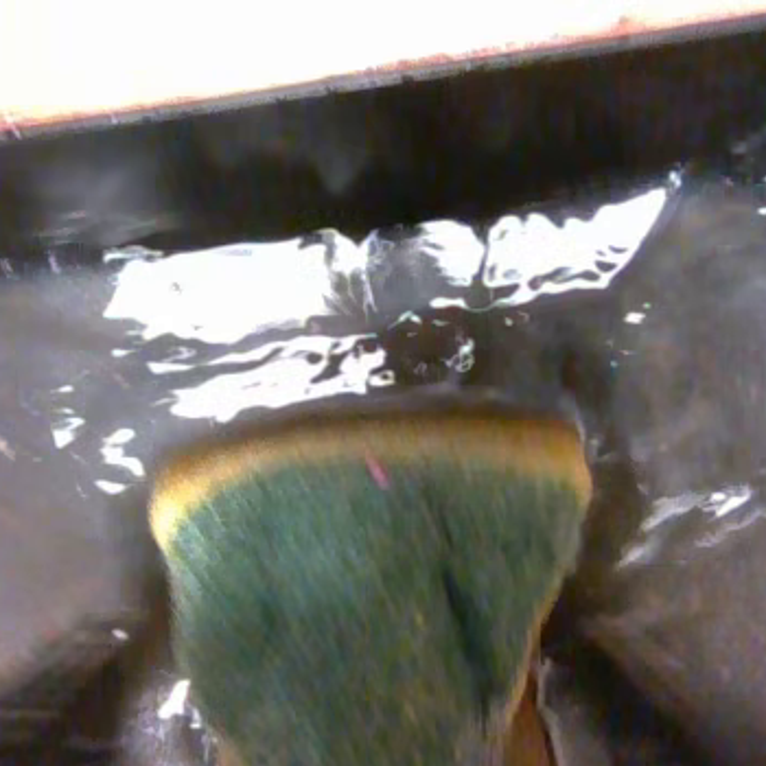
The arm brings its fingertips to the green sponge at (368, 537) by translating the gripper 0.1 cm to the right, 1.8 cm up and 0.1 cm forward.
